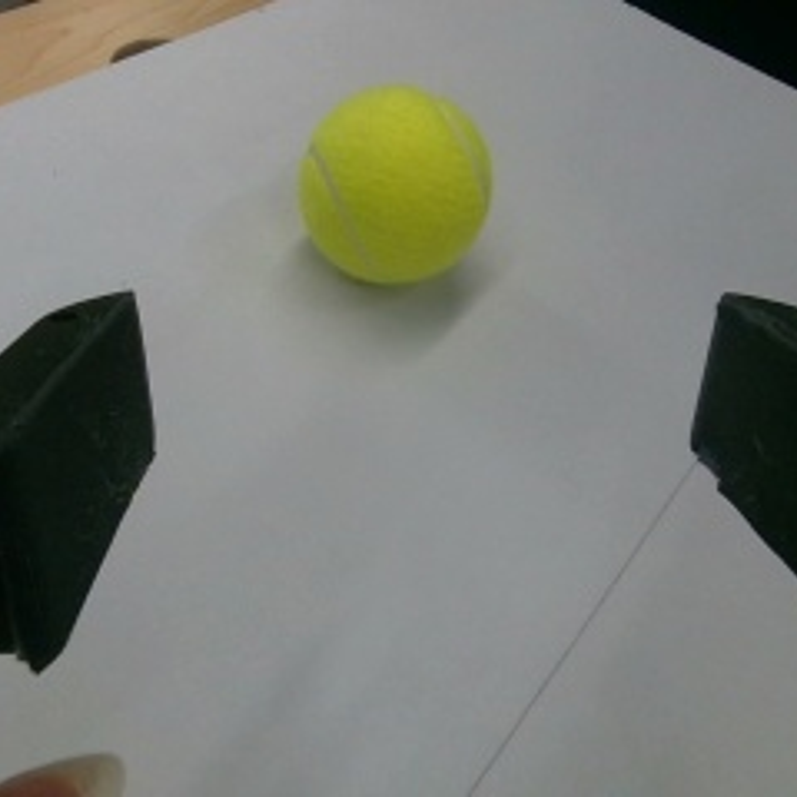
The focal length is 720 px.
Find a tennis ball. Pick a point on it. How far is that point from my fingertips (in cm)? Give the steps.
Where the fingertips would meet: pixel (410, 367), depth: about 10.8 cm
Tennis ball: pixel (396, 184), depth: about 22.3 cm
Forward = object depth - fingertip depth = 22.3 - 10.8 = 11.5 cm
Right of the fingertips: about 0.1 cm
Down from the fingertips: about -6.2 cm
Straight-line distance = sqrt(forward^2 + right^2 + down^2) = sqrt(11.5^2 + 0.1^2 + (-6.2)^2) = 13.1 cm
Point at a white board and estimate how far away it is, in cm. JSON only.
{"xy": [373, 566], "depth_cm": 20.3}
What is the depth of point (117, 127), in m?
0.300
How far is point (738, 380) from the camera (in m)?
0.094
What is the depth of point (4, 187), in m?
0.271
